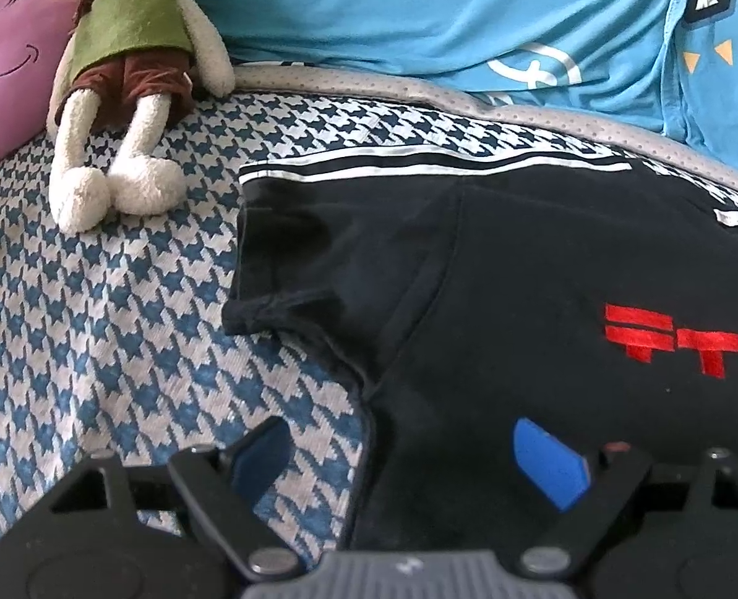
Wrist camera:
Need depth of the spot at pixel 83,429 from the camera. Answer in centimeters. 18.3cm
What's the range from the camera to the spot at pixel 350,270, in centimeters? 22.6cm
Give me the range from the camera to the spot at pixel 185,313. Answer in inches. 8.9in
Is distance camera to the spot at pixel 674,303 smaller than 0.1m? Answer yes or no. No
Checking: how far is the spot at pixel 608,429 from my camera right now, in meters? 0.172m
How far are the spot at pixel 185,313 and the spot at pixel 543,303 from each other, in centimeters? 17.9cm
